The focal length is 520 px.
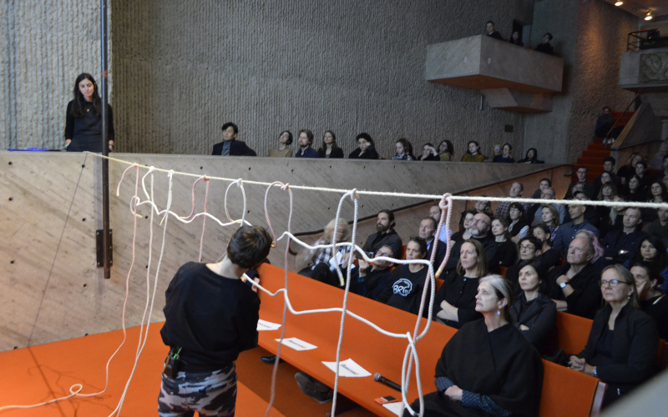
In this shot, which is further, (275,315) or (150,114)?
(150,114)

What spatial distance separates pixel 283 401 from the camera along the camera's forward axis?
351 centimetres

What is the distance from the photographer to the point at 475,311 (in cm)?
338

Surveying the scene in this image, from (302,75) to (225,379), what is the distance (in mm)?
6677

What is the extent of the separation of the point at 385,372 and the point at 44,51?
439 centimetres

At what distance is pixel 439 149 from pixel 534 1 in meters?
5.59

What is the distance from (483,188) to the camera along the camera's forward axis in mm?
8461

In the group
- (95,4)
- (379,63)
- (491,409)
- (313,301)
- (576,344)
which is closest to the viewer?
(491,409)

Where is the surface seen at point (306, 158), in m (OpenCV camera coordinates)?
(-0.32, -0.60, 6.22)

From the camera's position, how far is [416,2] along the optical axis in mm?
9742

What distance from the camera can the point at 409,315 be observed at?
319 centimetres

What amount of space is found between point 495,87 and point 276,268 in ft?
26.4

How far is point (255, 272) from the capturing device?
4469mm

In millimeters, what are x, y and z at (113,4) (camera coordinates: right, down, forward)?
(-2685, -2482, 6359)

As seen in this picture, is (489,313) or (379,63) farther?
(379,63)

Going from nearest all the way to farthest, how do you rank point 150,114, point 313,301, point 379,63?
point 313,301 → point 150,114 → point 379,63

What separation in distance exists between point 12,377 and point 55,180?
62.6 inches

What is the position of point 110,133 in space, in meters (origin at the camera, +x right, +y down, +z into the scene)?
(-2.18, -0.73, 5.12)

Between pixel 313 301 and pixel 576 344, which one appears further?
pixel 313 301

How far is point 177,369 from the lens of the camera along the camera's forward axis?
2.16 m

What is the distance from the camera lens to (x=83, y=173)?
15.0ft

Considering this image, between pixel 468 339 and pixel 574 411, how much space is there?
0.56 meters

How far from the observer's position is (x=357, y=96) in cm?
904
